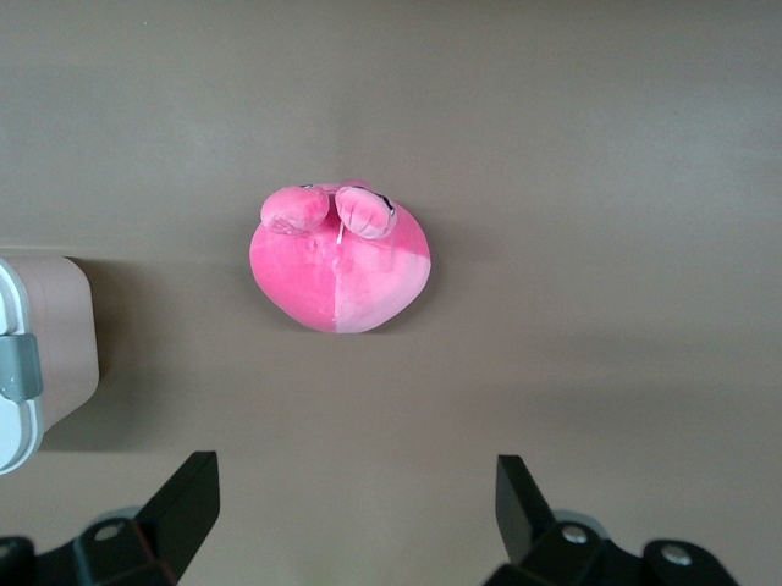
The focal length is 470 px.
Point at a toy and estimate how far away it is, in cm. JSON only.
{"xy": [341, 263], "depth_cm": 43.3}
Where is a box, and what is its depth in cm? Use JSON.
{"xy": [55, 348], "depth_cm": 50.6}
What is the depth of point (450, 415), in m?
0.600
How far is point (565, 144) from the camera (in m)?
0.541
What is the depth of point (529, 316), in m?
0.575
